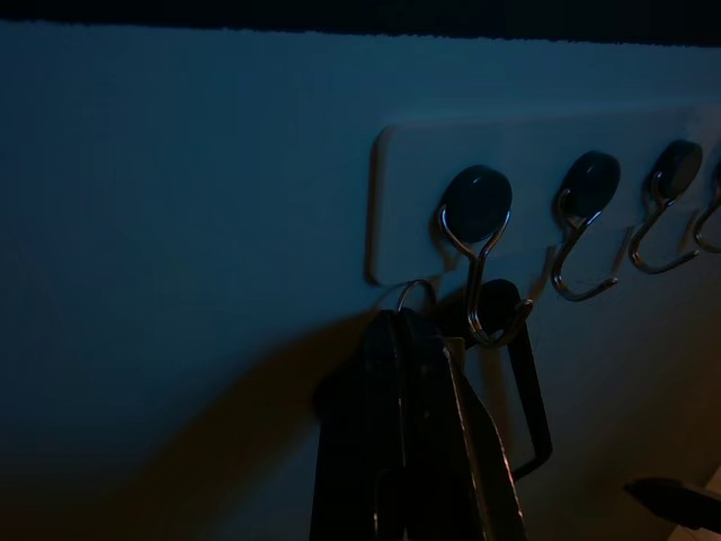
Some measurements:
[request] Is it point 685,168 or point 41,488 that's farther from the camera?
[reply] Point 685,168
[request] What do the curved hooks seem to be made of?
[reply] They seem to be made of shiny metal wire.
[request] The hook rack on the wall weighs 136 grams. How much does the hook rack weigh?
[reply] The hook rack weighs 136 grams.
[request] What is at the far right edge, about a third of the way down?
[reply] It is a hook, partly cut off by the edge of the photo.
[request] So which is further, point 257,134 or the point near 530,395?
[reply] The point near 530,395
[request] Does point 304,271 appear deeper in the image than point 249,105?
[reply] Yes
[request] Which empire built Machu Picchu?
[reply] The Inca Empire
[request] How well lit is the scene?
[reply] It is very dark, with a dim bluish light and a faint orange glow toward the bottom.
